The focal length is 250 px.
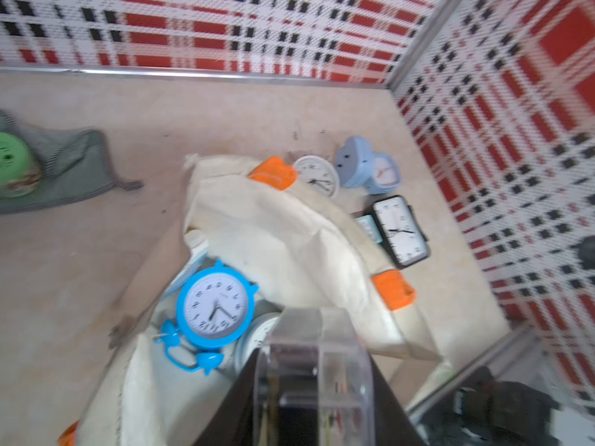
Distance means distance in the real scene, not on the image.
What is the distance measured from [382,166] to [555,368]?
0.609 meters

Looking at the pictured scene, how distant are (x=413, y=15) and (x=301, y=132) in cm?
42.8

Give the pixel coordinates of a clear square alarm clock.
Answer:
(314, 371)

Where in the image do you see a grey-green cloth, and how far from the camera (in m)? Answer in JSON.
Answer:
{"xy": [62, 169], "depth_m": 0.396}

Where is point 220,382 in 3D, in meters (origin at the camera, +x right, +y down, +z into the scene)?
(-0.108, 0.212, 0.364)

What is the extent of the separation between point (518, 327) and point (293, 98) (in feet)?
2.503

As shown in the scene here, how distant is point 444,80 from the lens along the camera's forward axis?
0.676 metres

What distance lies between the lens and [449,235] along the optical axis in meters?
0.626

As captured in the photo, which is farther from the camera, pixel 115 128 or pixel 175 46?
pixel 175 46

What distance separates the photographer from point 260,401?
0.212 ft

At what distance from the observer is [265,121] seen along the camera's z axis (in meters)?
0.571

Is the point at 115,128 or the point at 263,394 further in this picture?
the point at 115,128

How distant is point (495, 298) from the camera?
2.166ft

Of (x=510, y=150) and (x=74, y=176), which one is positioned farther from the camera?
(x=510, y=150)

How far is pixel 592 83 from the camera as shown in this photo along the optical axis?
43.6cm

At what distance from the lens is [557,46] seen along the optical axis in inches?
18.41

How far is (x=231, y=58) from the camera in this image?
60.2cm

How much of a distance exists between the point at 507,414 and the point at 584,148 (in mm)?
483

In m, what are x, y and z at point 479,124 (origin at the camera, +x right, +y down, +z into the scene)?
(0.466, -0.236, 0.615)
